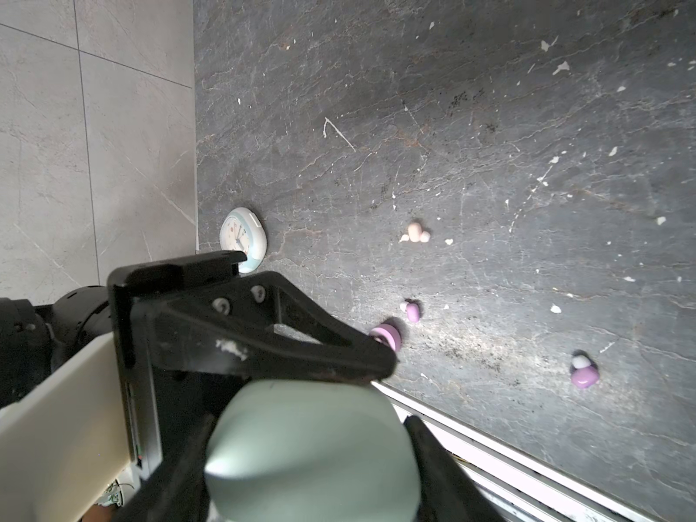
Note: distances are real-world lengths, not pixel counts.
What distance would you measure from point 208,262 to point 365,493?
9.9 cm

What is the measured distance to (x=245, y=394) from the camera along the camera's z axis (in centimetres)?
8.4

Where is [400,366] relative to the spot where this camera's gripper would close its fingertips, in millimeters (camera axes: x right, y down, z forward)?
(81, 81, 309)

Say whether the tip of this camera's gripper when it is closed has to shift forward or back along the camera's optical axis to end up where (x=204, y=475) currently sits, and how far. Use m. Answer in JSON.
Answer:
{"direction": "back", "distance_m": 0.019}

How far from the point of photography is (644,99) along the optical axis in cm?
26.4

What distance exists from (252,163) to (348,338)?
1.553 ft

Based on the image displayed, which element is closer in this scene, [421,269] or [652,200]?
[652,200]

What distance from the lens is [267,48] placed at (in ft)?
1.492

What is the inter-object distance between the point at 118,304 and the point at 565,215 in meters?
0.348

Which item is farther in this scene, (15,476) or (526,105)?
(526,105)

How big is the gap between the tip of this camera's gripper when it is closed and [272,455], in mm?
22

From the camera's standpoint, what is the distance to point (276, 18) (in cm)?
43.7

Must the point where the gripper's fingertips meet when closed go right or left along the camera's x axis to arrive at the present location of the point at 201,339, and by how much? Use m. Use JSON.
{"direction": "left", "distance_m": 0.033}

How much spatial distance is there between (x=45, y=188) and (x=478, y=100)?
0.681 metres

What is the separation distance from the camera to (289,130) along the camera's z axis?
1.484 feet

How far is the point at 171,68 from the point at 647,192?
0.785 metres

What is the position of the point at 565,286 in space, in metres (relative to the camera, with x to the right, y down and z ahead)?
(0.200, 0.023, 0.303)

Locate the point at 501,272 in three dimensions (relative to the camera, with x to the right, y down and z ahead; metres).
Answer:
(0.157, 0.012, 0.329)

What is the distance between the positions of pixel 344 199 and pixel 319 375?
0.348 meters

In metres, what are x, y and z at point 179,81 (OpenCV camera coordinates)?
(-0.382, -0.378, 0.614)

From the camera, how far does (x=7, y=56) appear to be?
391 millimetres

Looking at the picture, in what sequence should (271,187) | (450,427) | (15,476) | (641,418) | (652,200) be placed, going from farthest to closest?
(271,187) > (450,427) > (641,418) > (652,200) > (15,476)

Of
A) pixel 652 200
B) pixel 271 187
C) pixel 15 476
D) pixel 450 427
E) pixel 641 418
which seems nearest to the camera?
pixel 15 476

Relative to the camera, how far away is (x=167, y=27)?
575 millimetres

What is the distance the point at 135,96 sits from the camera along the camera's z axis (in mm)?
548

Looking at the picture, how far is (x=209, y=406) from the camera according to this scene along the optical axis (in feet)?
0.377

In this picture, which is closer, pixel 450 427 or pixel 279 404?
pixel 279 404
